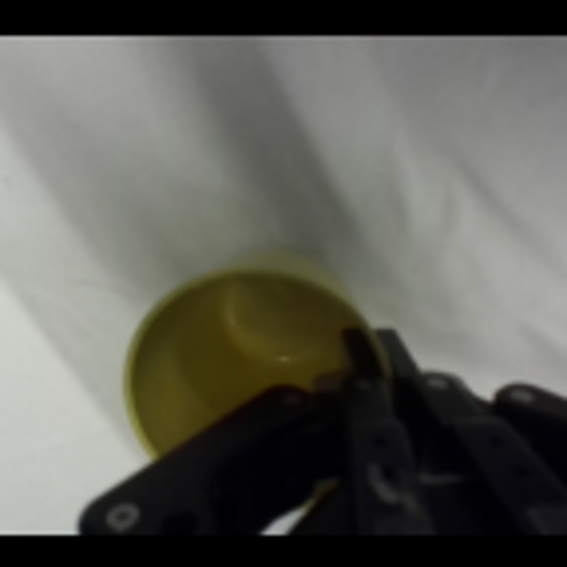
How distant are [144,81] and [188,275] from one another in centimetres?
8.3

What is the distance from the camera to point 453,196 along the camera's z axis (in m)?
0.21

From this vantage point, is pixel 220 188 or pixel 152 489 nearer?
pixel 152 489

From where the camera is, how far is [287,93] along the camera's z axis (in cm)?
19.8

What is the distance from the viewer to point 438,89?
0.20 meters

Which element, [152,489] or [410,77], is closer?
[152,489]

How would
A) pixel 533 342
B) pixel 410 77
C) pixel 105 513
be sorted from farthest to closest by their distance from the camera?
pixel 533 342
pixel 410 77
pixel 105 513

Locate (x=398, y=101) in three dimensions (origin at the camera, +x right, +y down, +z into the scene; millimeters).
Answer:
(47, -75, 198)

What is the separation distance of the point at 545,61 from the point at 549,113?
0.066 ft

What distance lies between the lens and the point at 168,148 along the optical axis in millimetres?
205

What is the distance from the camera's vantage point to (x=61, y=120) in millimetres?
204

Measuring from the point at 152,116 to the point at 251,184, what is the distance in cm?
4.9

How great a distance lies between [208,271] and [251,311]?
0.03m

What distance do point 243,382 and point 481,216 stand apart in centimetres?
12.5

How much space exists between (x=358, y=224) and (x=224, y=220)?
5.9 centimetres

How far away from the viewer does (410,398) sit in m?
0.12

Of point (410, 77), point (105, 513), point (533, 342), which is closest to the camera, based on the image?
point (105, 513)

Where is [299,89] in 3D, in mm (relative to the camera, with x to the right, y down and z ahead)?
(7, -80, 198)

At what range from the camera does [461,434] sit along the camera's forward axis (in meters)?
0.09

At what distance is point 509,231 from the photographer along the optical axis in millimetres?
211

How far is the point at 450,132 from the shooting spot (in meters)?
0.20

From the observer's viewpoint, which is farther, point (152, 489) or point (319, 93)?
point (319, 93)

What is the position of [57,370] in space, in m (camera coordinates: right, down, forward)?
(-0.110, 0.043, 0.234)
